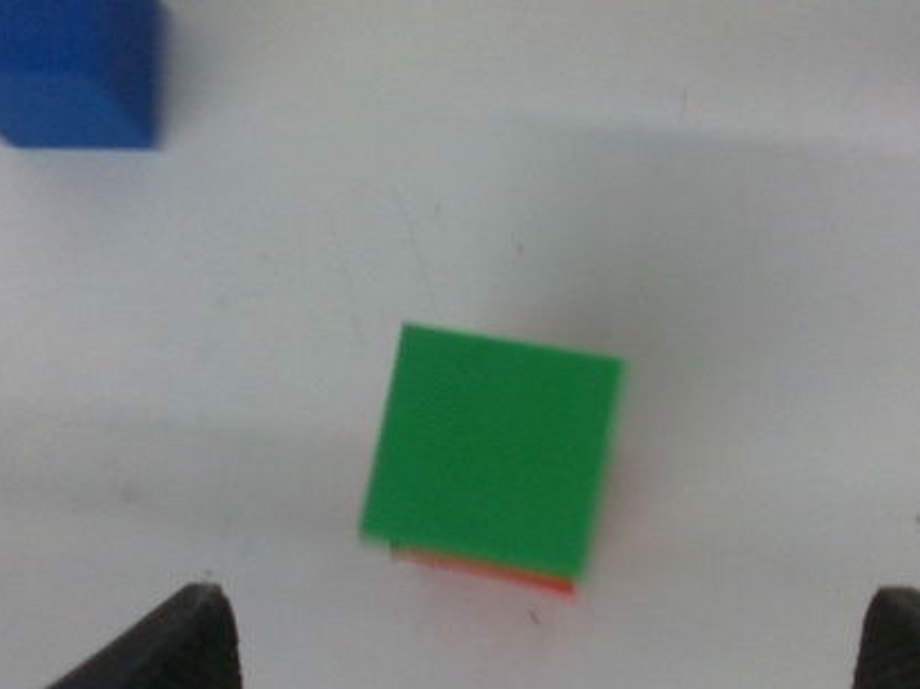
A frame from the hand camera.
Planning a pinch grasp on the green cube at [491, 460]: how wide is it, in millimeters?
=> 48mm
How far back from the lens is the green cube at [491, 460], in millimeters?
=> 217mm
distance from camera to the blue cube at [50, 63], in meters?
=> 0.284m
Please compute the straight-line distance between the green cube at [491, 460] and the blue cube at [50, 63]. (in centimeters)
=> 17.6cm
